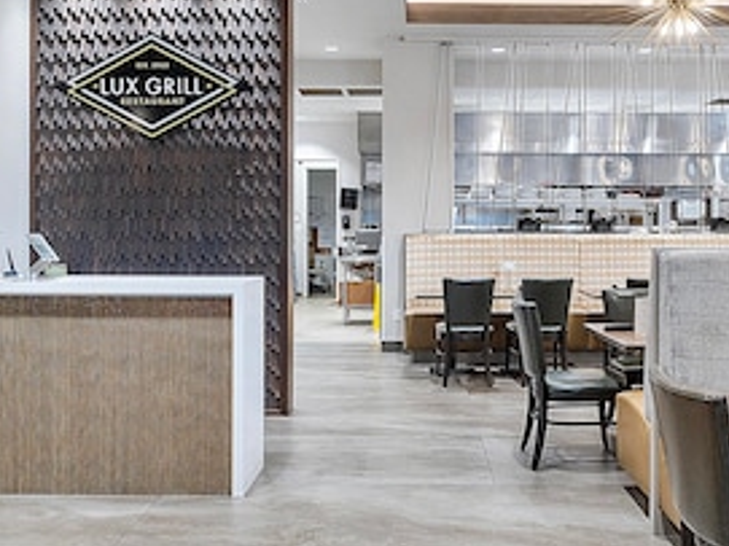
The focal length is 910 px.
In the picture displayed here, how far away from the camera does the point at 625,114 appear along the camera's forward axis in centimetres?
1042

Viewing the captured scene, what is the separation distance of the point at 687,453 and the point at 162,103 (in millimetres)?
4944

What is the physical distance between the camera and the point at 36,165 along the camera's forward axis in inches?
260

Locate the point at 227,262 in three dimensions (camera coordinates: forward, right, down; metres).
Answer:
(6.52, -0.96, -0.08)

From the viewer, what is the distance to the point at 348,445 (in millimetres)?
5802

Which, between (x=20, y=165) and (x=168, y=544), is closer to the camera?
(x=168, y=544)

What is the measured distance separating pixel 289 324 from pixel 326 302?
30.1ft

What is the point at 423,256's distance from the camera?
9518 millimetres

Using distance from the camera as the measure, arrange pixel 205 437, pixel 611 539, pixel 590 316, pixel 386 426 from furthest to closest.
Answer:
1. pixel 590 316
2. pixel 386 426
3. pixel 205 437
4. pixel 611 539

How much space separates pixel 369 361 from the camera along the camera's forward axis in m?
9.37

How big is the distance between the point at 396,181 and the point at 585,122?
2414mm

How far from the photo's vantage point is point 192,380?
4.72 metres

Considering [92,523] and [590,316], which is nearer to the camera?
[92,523]

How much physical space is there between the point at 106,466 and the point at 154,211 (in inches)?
89.7

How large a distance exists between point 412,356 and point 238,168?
3.71 m

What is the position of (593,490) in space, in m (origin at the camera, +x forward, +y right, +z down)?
(4.74, 1.21, 1.14)

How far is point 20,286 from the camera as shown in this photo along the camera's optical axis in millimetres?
4703

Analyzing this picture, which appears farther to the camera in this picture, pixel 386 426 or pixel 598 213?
pixel 598 213

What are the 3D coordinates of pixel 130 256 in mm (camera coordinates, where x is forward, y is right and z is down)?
(6564, -1639, -122)

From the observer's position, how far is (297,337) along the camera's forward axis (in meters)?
11.1

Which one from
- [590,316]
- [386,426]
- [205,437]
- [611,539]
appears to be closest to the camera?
[611,539]

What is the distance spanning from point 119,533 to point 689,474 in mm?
2689

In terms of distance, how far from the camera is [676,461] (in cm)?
254
